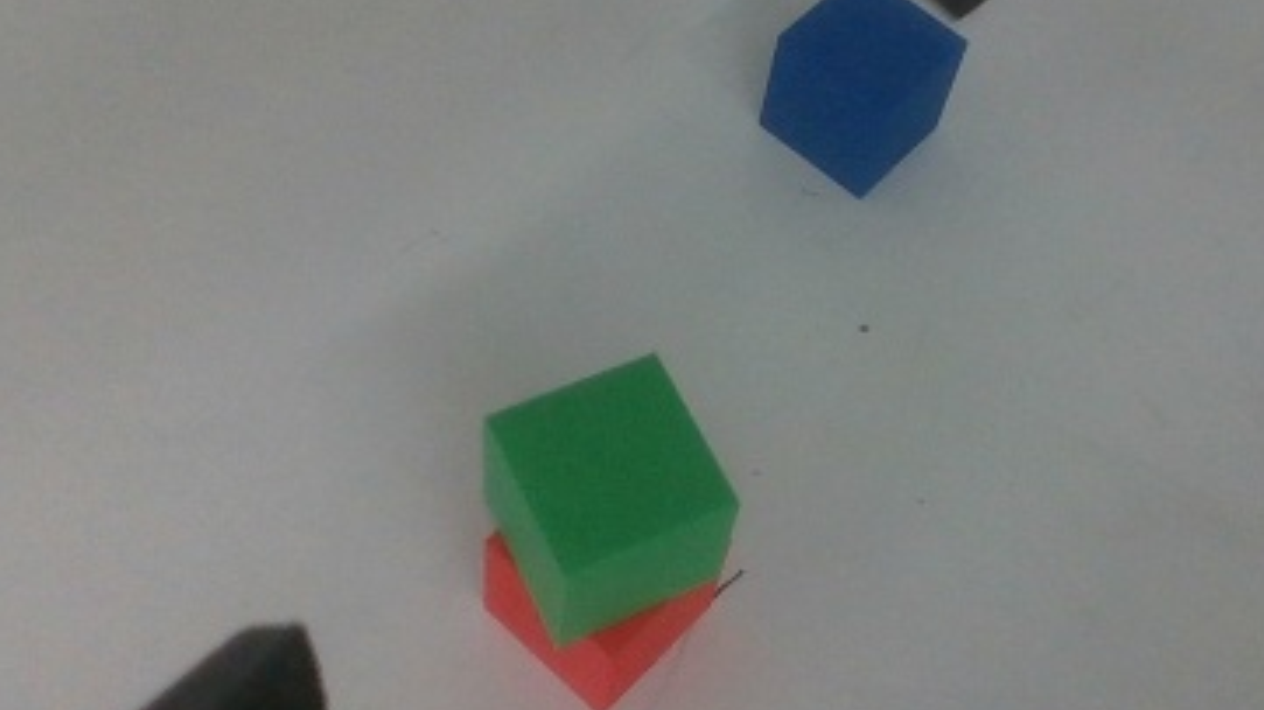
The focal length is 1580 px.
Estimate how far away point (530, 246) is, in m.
0.587
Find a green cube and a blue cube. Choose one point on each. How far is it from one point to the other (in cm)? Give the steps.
Green cube: at (610, 498), depth ≈ 40.7 cm
Blue cube: at (866, 61), depth ≈ 58.4 cm
Offset in the image plane ≈ 16.1 cm
Depth offset = 58.4 - 40.7 = 17.7 cm
Total distance = sqrt(offset in the image plane^2 + depth offset^2) = sqrt(16.1^2 + 17.7^2) = 23.9 cm
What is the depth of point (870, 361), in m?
0.572
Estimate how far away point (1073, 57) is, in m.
0.674
